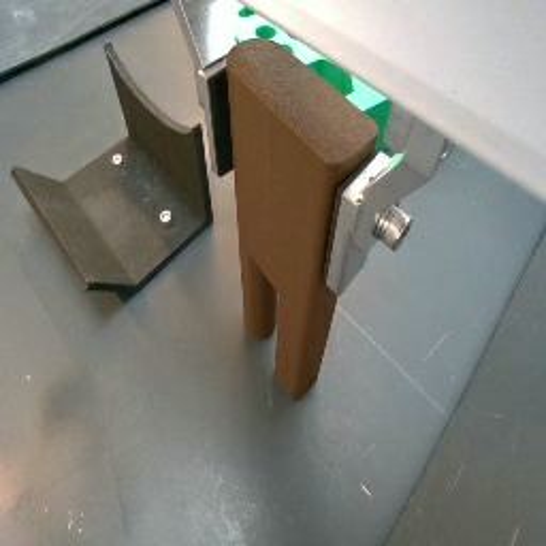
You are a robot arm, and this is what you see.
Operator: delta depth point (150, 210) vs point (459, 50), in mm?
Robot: 222 mm
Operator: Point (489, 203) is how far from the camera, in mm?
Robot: 305 mm
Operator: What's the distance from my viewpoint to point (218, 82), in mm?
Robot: 135 mm
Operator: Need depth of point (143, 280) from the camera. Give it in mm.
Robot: 256 mm
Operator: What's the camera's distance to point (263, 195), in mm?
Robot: 144 mm
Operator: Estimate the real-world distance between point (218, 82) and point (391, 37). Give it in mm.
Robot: 81 mm
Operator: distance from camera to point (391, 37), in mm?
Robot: 72 mm
